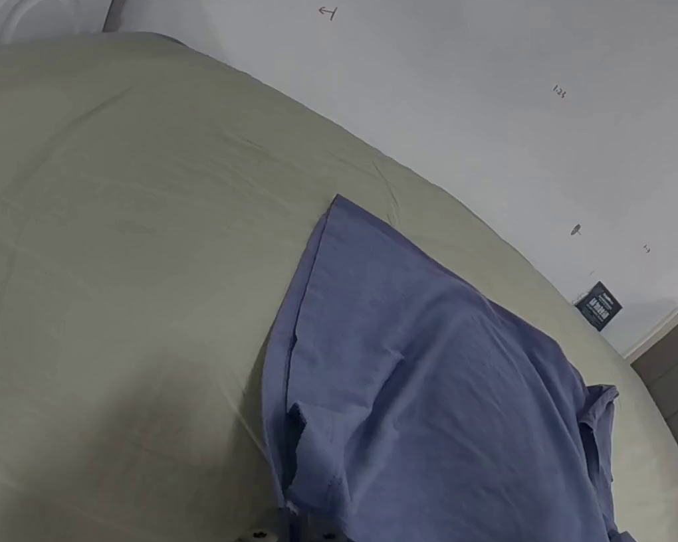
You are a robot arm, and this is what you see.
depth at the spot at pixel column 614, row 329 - 1225 mm
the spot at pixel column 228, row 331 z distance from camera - 255 mm
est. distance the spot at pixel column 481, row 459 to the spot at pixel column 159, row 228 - 344 mm
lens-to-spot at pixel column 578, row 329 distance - 903 mm
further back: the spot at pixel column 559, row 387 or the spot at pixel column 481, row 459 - the spot at pixel column 559, row 387
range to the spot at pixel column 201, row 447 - 182 mm
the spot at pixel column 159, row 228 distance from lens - 295 mm
